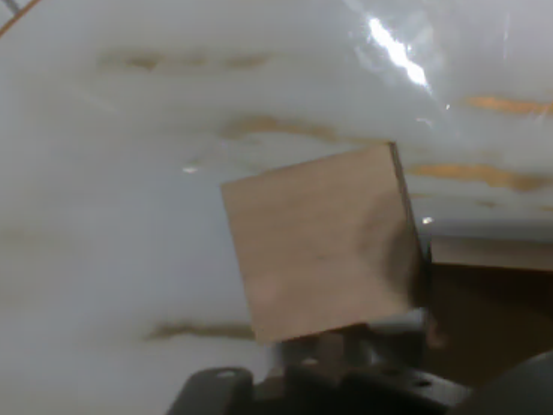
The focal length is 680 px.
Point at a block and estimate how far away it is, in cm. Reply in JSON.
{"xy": [318, 213], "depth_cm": 19.2}
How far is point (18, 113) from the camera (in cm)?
24.9
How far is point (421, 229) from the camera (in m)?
0.24
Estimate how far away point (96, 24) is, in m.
0.24
